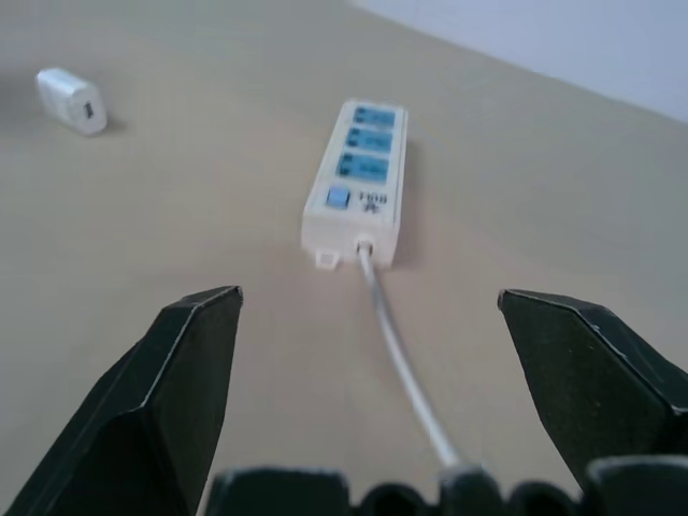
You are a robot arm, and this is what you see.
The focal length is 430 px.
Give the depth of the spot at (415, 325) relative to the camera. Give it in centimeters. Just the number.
25.3
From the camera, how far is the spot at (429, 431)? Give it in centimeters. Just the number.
20.0
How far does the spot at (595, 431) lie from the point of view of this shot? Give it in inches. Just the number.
2.7
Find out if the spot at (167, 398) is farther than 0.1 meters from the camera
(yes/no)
No.
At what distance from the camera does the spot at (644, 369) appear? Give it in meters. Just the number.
0.062
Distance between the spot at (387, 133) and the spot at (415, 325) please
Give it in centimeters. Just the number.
16.1
